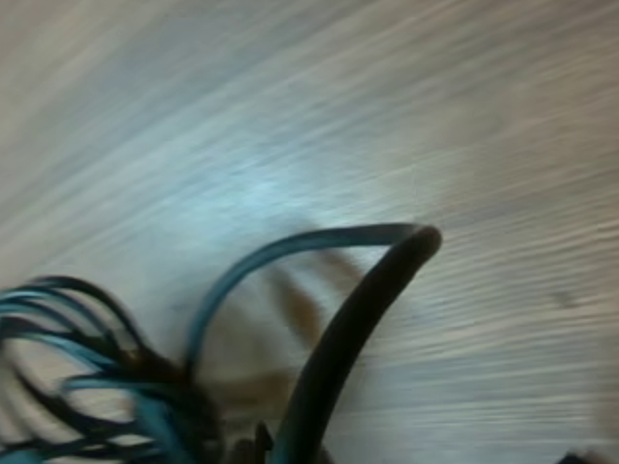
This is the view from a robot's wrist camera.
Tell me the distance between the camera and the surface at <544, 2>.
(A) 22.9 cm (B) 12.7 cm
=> (A) 22.9 cm
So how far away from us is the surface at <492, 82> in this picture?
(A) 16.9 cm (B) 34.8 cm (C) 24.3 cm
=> (C) 24.3 cm
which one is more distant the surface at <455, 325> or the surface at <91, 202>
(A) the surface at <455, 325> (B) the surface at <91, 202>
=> (B) the surface at <91, 202>
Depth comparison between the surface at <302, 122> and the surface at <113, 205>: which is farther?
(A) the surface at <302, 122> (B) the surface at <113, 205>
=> (B) the surface at <113, 205>
